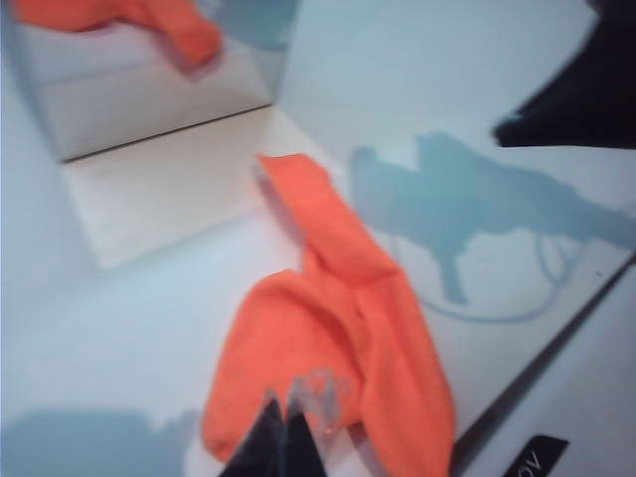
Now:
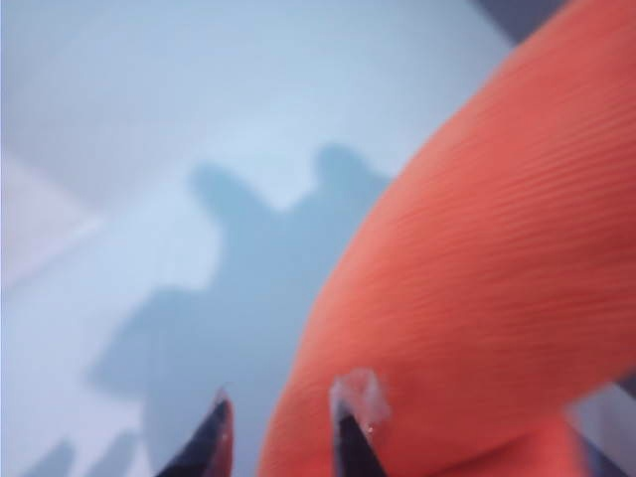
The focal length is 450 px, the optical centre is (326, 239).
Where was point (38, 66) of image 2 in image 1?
[310, 72]
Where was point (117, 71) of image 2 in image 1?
[358, 78]
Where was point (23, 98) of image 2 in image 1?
[299, 92]
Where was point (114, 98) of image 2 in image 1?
[353, 97]
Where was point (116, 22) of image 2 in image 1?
[362, 45]
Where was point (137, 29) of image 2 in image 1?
[375, 50]
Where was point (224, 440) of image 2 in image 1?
on the gripper
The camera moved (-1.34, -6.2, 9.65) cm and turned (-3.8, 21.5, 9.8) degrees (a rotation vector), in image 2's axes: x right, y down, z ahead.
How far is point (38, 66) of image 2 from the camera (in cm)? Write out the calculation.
In image 1: (310, 72)
Lens distortion: small
Corrected for the turn = (310, 72) rotated by (3.8, -21.5, -9.8) degrees = (91, 39)
Shift in x = 91 - 38 = 53 px
Pixels from centre = 91 - 326 = -235 px
Depth = (focal length × move right - pixels from centre × move ahead) / shift = (450 × (-1.34) - (-235) × 9.65) / 53 = (-603 - (-2267.75)) / 53 = 1664.75 / 53 = 31.4 cm
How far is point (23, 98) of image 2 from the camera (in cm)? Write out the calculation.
In image 1: (299, 92)
Lens distortion: small
Corrected for the turn = (299, 92) rotated by (3.8, -21.5, -9.8) degrees = (82, 63)
Shift in x = 82 - 23 = 59 px
Pixels from centre = 82 - 326 = -244 px
Depth = (focal length × move right - pixels from centre × move ahead) / shift = (450 × (-1.34) - (-244) × 9.65) / 59 = (-603 - (-2354.6)) / 59 = 1751.6 / 59 = 29.7 cm
